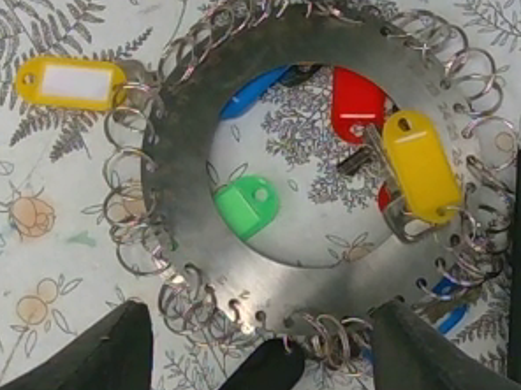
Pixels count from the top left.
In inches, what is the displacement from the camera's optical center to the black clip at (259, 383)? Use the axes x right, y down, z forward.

(-0.1, 2.4, 11.5)

